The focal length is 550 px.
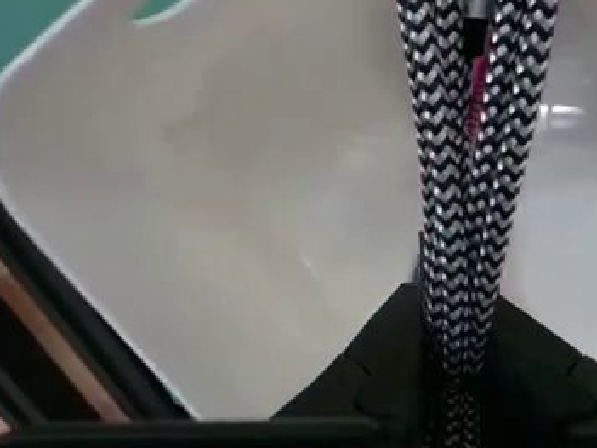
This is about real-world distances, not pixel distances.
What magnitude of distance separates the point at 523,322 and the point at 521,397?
2.1cm

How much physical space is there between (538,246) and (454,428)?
121 millimetres

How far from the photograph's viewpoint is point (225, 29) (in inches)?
7.12

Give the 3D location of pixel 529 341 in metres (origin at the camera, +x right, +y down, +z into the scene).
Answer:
(0.033, 0.017, 0.074)

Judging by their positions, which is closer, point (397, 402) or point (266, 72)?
point (397, 402)

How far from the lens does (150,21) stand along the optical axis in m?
0.182

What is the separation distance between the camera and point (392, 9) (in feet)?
0.543

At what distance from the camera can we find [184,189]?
19.4 cm

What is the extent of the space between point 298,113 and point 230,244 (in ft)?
0.172

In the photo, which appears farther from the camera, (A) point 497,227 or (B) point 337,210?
(B) point 337,210

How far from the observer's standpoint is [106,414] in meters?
0.271

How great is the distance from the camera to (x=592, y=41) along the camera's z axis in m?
0.153

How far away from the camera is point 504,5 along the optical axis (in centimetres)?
6.4

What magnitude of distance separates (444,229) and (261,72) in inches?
4.93

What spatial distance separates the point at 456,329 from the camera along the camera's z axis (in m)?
0.078

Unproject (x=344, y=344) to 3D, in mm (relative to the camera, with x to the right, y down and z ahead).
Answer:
(19, 47, 218)
